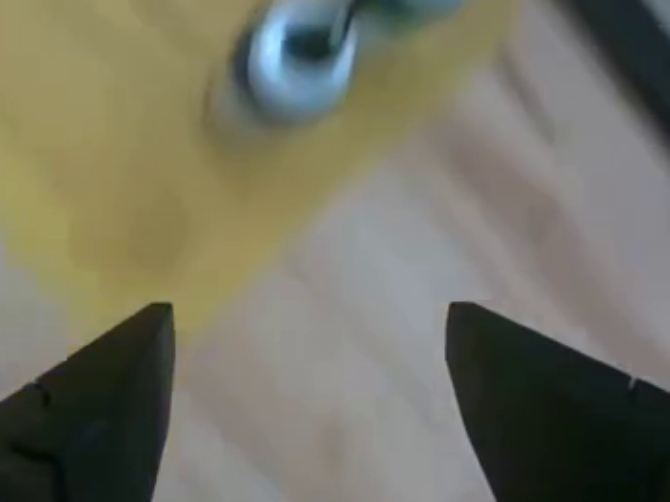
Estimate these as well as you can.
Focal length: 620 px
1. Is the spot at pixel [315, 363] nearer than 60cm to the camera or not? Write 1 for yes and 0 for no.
1
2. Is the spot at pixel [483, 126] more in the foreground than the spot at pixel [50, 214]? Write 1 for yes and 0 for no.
0
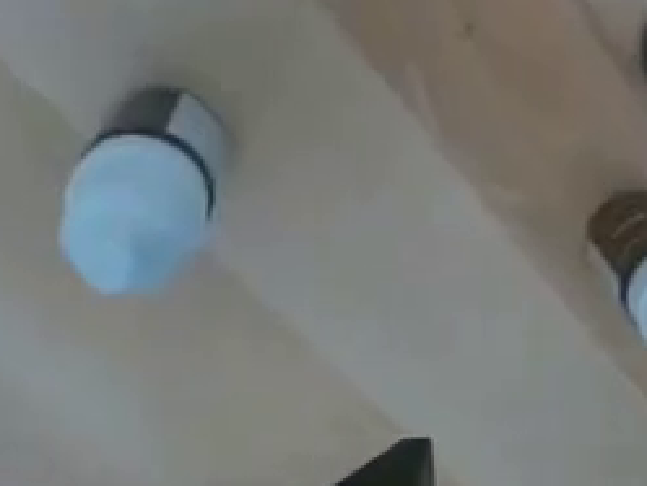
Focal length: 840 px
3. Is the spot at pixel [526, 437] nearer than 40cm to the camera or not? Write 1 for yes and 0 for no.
1
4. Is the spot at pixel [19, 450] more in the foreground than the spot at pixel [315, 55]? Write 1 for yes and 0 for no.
0
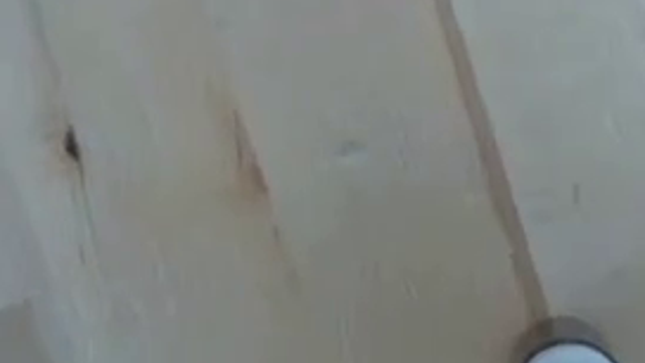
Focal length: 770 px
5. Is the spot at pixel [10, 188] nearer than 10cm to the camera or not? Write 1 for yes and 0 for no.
0
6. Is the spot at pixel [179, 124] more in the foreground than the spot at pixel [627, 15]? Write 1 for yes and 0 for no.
0
